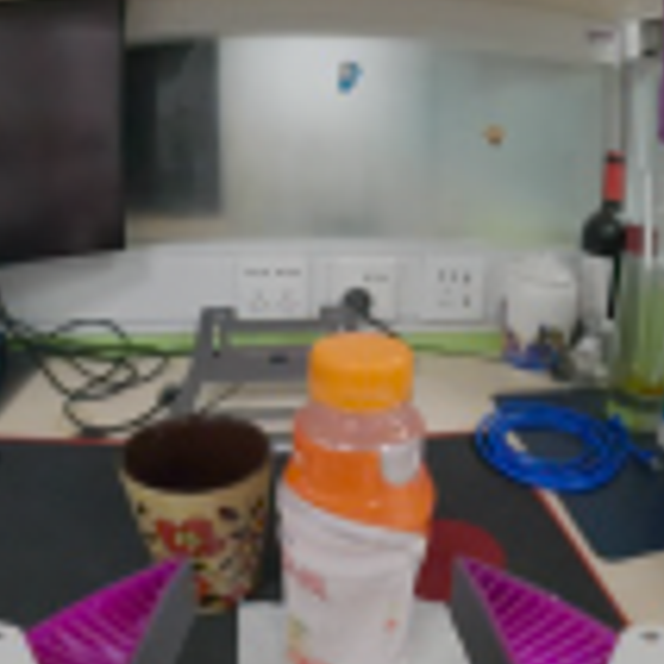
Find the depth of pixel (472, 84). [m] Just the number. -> 0.633
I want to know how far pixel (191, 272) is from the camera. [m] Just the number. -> 0.672
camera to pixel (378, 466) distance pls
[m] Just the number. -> 0.198
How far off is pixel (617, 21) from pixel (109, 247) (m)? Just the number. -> 0.719
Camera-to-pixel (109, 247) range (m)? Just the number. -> 0.609
